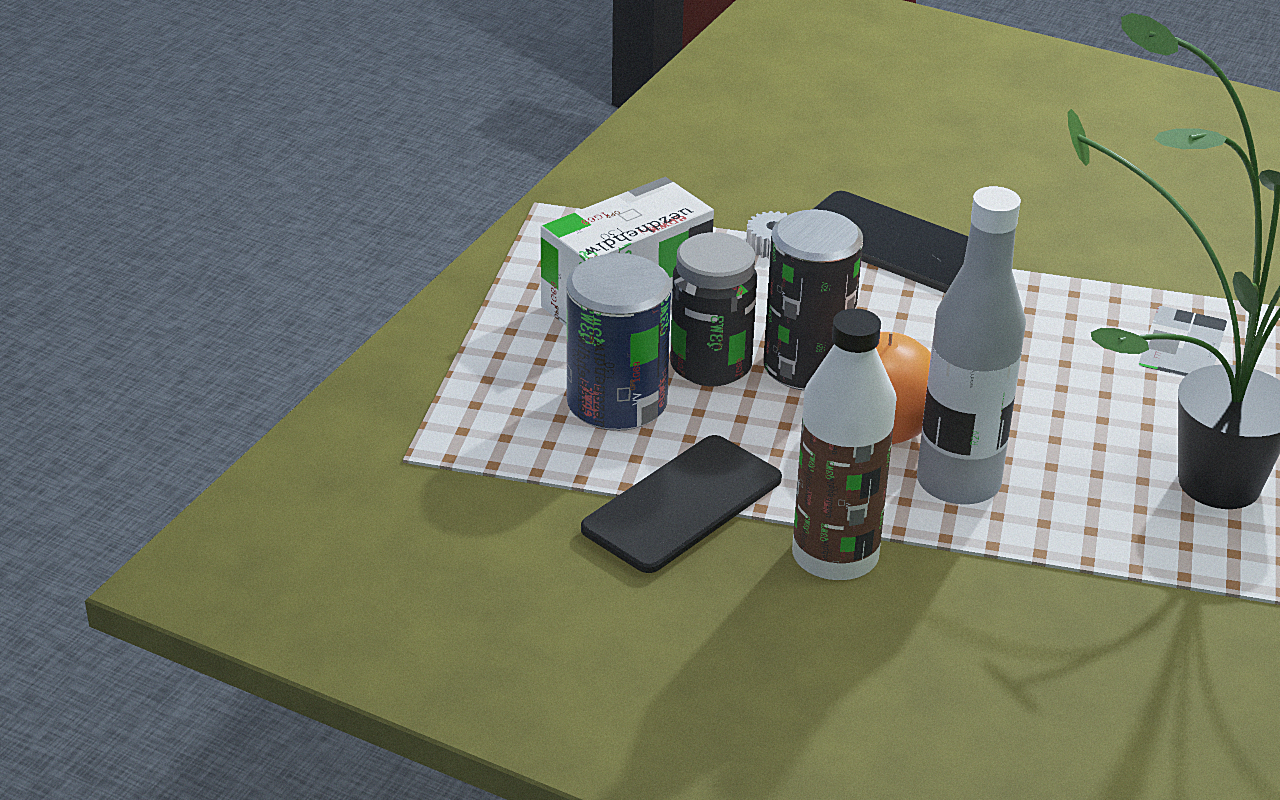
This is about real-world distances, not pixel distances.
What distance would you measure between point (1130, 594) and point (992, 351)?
187mm

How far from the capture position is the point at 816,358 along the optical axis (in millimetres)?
1608

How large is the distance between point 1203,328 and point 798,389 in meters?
0.33

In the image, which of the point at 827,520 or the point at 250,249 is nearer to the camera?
the point at 827,520

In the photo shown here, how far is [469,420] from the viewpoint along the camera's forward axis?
1.60 meters

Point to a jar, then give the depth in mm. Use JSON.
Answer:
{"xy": [713, 309], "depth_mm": 1584}

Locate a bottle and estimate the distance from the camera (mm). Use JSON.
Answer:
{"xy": [844, 453], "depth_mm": 1399}

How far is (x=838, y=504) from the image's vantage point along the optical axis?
1.43 metres

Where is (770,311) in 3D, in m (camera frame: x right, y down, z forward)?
(0.096, -0.065, 1.610)

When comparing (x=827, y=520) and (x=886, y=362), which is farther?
(x=886, y=362)

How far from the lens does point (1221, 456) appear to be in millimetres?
1495

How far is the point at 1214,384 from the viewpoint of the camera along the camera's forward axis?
1.52m

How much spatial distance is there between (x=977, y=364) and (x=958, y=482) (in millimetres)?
101

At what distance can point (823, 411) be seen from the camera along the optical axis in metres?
1.39

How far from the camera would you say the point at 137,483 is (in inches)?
107.16

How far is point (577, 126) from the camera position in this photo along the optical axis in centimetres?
343.9

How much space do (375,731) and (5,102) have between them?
235.9 cm

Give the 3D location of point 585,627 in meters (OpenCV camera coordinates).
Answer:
(-0.035, 0.148, 1.428)

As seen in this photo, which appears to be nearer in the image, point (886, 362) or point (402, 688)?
point (402, 688)
